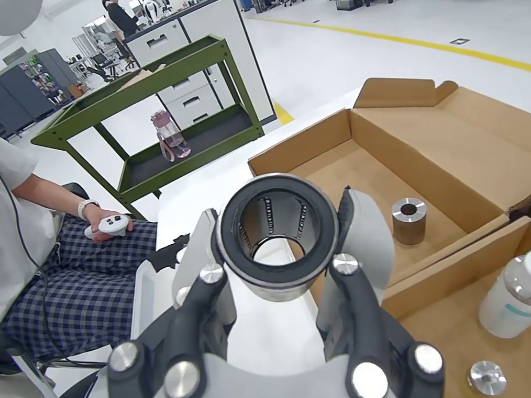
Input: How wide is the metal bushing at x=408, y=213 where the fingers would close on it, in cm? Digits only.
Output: 4
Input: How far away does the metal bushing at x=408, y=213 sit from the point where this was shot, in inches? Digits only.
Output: 12
